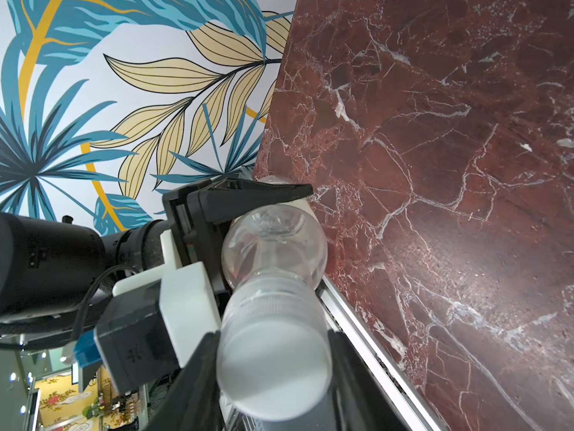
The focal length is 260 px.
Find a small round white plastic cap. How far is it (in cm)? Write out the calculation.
Pixel: (273, 376)
Edge pixels: (222, 350), (327, 387)
Size in pixels = √((327 − 222)² + (387 − 350)²) = 111 px
Physical size ≈ 3.4 cm
Depth = focal length × physical size ÷ size in pixels = 260 × 3.4 ÷ 111 = 8.0 cm
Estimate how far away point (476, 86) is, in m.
0.279
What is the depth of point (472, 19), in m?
0.280
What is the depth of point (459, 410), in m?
0.299
